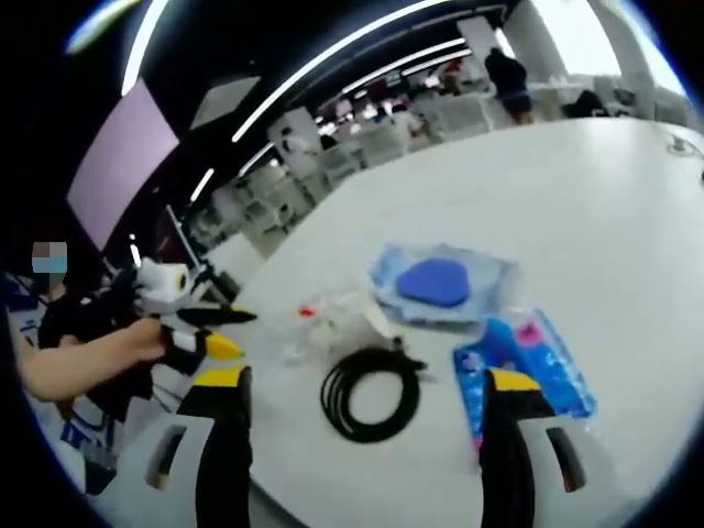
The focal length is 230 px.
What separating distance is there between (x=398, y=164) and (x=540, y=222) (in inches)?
29.72

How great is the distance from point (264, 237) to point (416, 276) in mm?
3574

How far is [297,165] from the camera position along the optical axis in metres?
3.294

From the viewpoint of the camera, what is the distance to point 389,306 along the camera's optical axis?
318 millimetres

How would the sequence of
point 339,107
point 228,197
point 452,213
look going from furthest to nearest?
1. point 228,197
2. point 339,107
3. point 452,213

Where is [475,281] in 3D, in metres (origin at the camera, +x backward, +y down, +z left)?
(-0.260, 0.016, -0.137)

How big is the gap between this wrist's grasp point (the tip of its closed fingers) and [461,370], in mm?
115

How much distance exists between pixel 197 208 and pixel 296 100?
3.353 metres

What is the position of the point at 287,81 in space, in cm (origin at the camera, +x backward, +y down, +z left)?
(-312.1, -344.8, 139.4)

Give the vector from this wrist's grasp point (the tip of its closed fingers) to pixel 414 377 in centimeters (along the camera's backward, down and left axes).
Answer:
(-8.1, 5.3, -3.9)

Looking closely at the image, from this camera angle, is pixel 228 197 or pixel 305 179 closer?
pixel 305 179

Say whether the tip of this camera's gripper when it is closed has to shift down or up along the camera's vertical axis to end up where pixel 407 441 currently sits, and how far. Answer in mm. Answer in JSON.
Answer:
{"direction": "down", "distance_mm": 105}

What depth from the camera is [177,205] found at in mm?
3871

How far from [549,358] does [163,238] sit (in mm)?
1038

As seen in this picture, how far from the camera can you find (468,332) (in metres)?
0.228

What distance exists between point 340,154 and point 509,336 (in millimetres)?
3163

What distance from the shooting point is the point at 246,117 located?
3666mm

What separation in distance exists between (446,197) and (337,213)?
1.317 ft

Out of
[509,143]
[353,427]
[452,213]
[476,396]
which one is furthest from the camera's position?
[509,143]

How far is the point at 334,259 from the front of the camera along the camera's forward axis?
52.5cm

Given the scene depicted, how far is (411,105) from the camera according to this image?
257.3 centimetres

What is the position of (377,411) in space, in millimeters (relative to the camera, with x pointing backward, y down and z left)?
(-207, 148, -15)

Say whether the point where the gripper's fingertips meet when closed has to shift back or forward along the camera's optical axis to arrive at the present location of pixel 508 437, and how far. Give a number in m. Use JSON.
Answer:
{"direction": "back", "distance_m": 0.077}

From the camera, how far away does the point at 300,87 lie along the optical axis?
394.7 centimetres

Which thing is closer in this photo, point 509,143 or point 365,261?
point 365,261

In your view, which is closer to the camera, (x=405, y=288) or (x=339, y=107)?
(x=405, y=288)

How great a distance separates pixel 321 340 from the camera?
26.0 cm
